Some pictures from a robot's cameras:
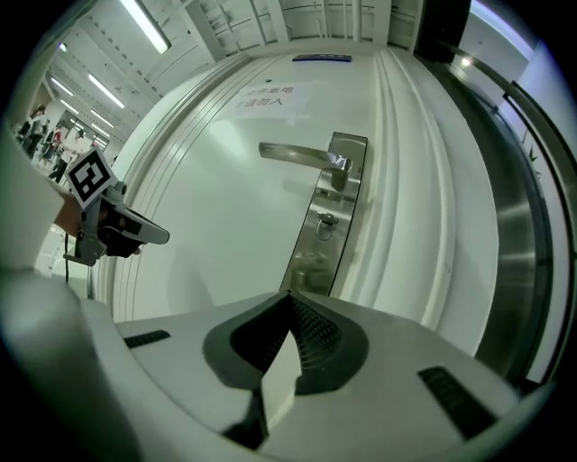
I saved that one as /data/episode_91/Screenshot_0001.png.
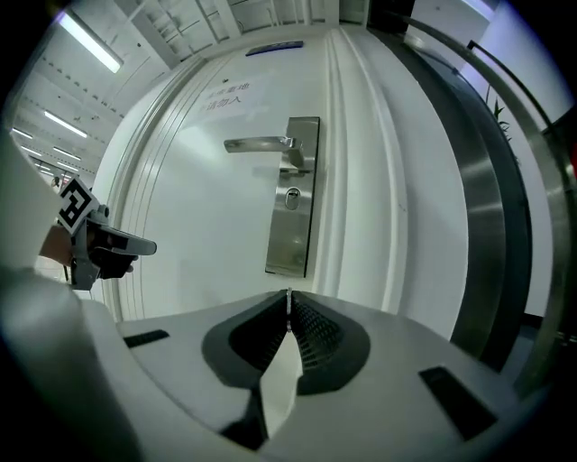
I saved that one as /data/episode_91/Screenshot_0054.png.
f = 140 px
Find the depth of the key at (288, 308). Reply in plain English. It's 0.097 m away.
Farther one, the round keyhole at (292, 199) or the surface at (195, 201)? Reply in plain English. Probably the surface at (195, 201).
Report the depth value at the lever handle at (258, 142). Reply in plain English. About 0.193 m.
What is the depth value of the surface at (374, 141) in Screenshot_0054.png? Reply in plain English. About 0.186 m from the camera.
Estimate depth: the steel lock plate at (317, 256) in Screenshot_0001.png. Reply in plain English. About 0.190 m from the camera.
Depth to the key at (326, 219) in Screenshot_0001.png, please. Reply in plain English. Roughly 0.200 m from the viewpoint.
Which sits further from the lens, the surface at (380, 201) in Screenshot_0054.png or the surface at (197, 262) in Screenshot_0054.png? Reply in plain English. the surface at (197, 262) in Screenshot_0054.png
